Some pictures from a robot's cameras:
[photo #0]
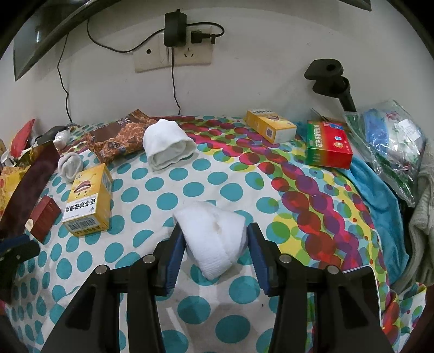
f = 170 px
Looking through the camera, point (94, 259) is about 12.1 cm away.
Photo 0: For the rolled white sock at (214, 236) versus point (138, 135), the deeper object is point (138, 135).
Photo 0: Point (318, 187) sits 18.8 cm from the camera.
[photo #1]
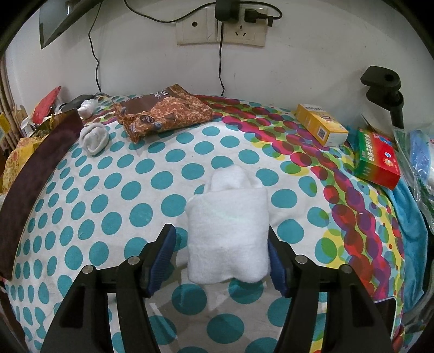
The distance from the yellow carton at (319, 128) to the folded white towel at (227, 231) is 21.8 cm.
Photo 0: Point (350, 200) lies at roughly 16.9 cm from the camera.
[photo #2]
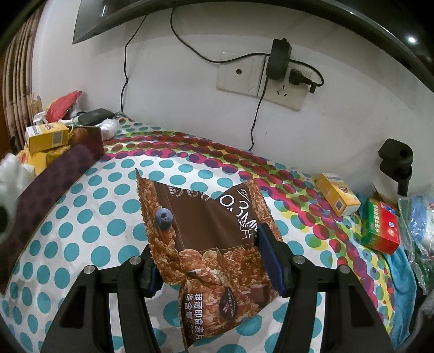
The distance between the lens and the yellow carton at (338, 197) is 22.2 cm.
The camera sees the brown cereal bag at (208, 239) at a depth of 9.8 cm.
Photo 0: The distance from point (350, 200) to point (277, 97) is 24.2 cm.
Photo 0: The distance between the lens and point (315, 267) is 11.8 cm.
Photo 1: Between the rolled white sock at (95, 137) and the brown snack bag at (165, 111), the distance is 10.9 cm.
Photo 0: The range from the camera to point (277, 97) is 29.4 cm.
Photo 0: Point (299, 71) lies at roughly 24.3 cm from the camera.
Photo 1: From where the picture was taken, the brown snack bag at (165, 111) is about 20.8 cm away.
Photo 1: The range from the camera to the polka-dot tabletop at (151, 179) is 16.7 cm.
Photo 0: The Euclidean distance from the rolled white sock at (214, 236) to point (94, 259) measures 13.0 cm.
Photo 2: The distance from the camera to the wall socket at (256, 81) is 25.6 cm.
